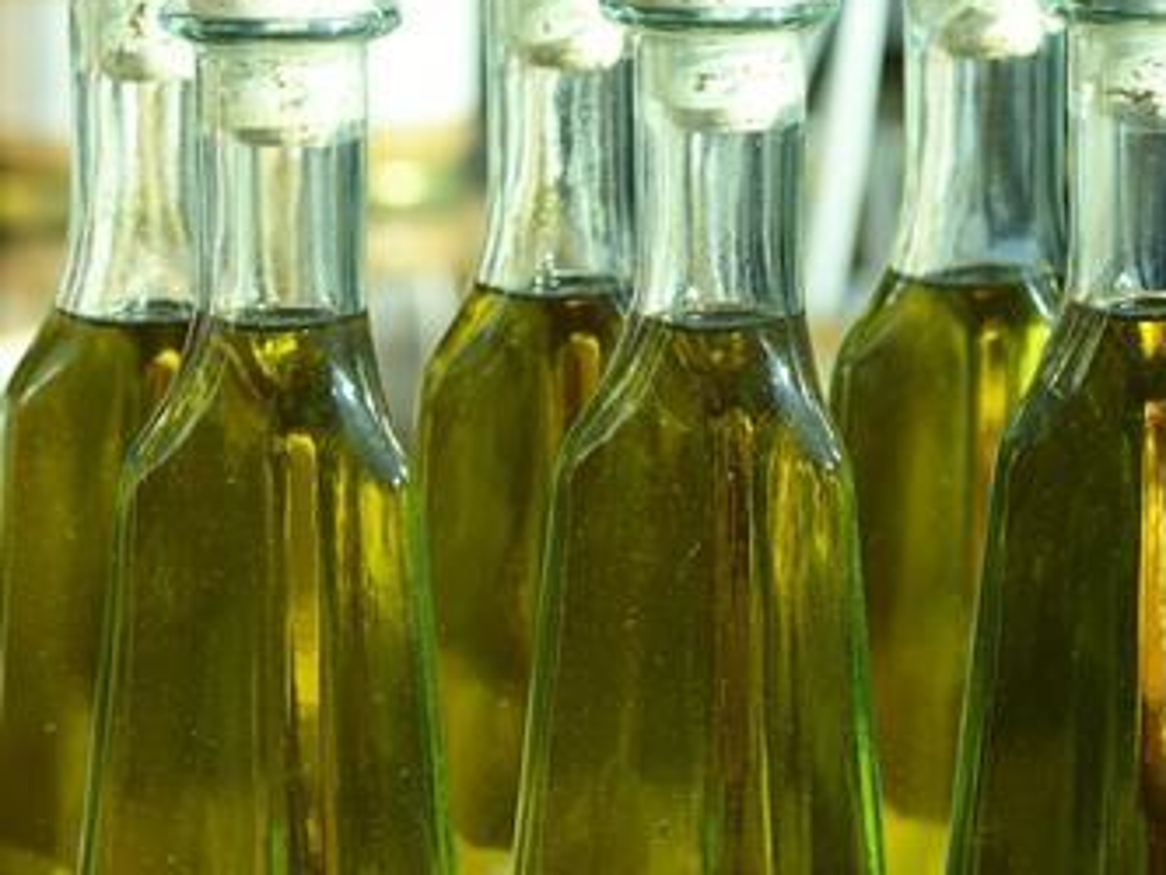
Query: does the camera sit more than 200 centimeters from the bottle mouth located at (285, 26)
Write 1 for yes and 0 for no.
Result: 0
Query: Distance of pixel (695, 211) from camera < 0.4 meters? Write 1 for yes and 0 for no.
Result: 0
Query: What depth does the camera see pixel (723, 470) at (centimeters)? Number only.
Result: 82.0
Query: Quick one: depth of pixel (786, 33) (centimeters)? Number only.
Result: 80.8
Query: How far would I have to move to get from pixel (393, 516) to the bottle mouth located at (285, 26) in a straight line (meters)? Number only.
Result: 0.072
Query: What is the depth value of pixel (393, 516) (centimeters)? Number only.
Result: 82.6
